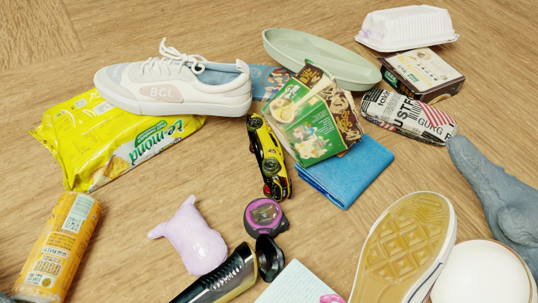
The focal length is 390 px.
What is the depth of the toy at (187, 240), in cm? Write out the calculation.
Edges: (173, 215), (218, 266)
True size parallel to the image plane ≈ 9.1 cm
Size in pixels = √((218 − 173)² + (266 − 215)²) = 68 px
Distance = focal length × true size ÷ size in pixels = 390 × 9.1 ÷ 68 = 52.2 cm
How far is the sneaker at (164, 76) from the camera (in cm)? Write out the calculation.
Edges: (94, 76), (251, 77)
True size parallel to the image plane ≈ 23.3 cm
Size in pixels = √((251 − 94)² + (77 − 76)²) = 157 px
Distance = focal length × true size ÷ size in pixels = 390 × 23.3 ÷ 157 = 57.9 cm
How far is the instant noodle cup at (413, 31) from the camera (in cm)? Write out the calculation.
Edges: (354, 36), (452, 22)
True size parallel to the image plane ≈ 19.8 cm
Size in pixels = √((452 − 354)² + (36 − 22)²) = 99 px
Distance = focal length × true size ÷ size in pixels = 390 × 19.8 ÷ 99 = 78.0 cm
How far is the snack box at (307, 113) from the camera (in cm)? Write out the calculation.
Edges: (290, 78), (344, 150)
True size parallel to the image plane ≈ 13.4 cm
Size in pixels = √((344 − 290)² + (150 − 78)²) = 90 px
Distance = focal length × true size ÷ size in pixels = 390 × 13.4 ÷ 90 = 58.1 cm
